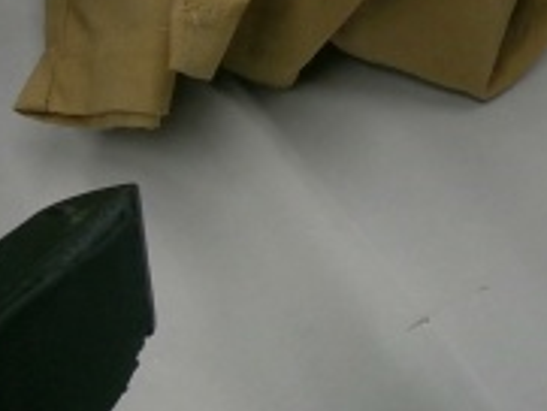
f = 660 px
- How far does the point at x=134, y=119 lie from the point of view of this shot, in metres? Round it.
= 0.18
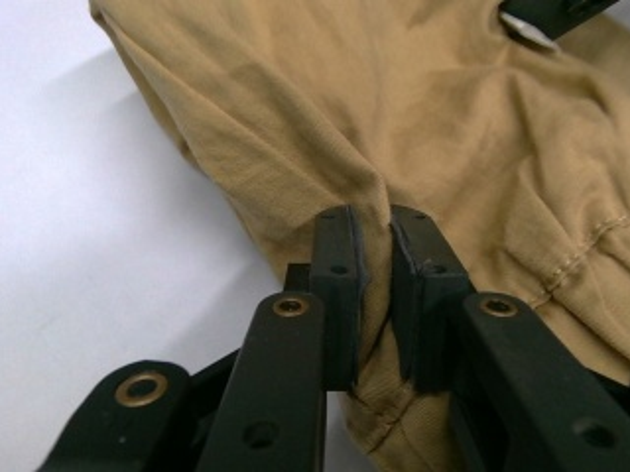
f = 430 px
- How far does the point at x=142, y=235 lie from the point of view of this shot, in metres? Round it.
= 0.12
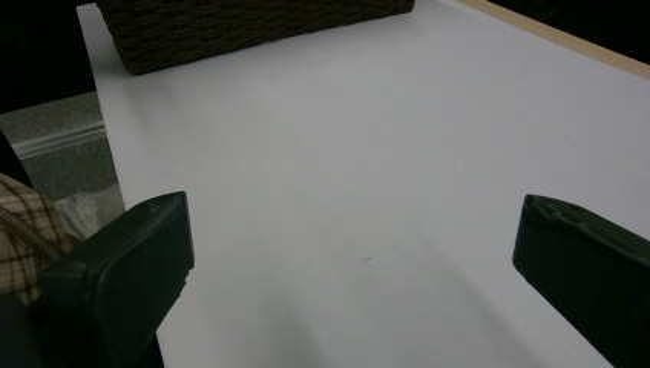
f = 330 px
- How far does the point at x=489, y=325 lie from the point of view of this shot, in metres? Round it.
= 0.17
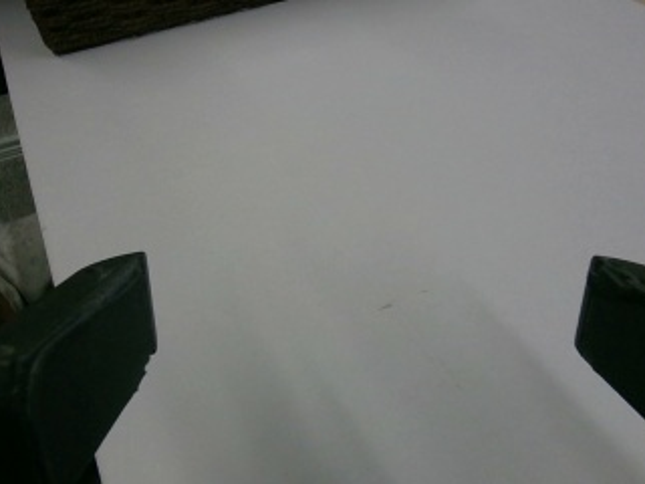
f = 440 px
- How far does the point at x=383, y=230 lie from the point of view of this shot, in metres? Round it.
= 0.21
